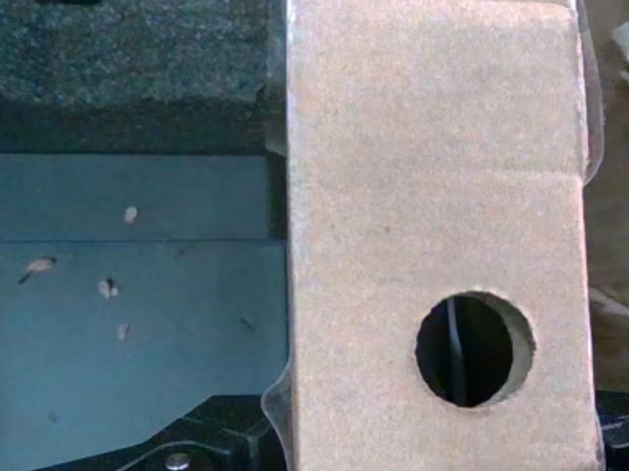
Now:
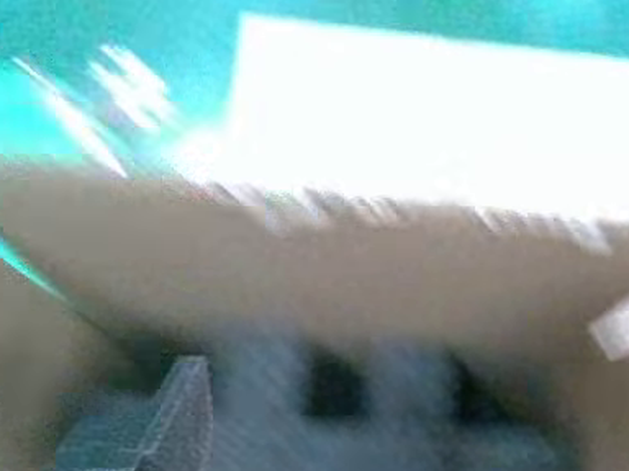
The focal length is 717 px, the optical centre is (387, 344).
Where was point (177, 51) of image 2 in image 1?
out of view
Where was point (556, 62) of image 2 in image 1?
out of view
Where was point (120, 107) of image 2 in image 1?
out of view
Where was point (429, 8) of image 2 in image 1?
out of view
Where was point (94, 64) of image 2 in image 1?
out of view
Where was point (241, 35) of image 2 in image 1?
out of view
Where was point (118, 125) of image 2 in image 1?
out of view
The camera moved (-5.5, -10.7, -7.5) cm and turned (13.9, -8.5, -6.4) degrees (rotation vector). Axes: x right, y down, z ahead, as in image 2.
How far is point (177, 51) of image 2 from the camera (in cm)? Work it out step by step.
Same point in image 1: out of view, so can't triangulate
Depth ≈ 46.2 cm
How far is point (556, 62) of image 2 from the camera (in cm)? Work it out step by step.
Same point in image 1: out of view, so can't triangulate
Depth ≈ 47.2 cm
